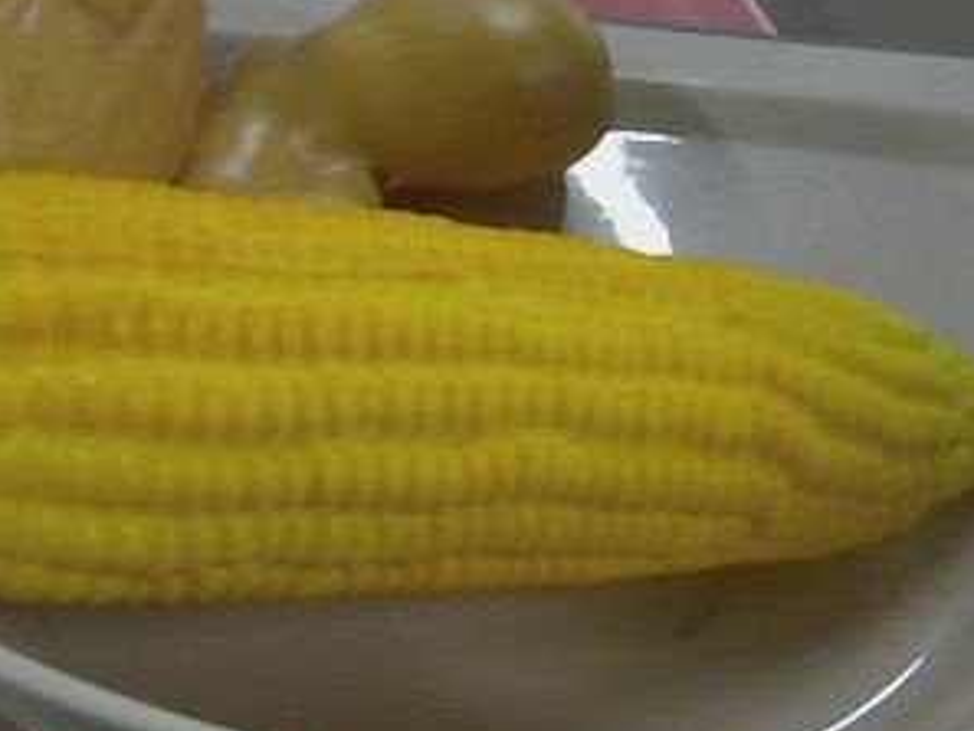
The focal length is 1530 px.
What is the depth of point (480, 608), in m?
0.197
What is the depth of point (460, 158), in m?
0.207
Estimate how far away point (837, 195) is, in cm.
25.1
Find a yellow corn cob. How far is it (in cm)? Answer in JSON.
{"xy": [122, 391], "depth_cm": 15.4}
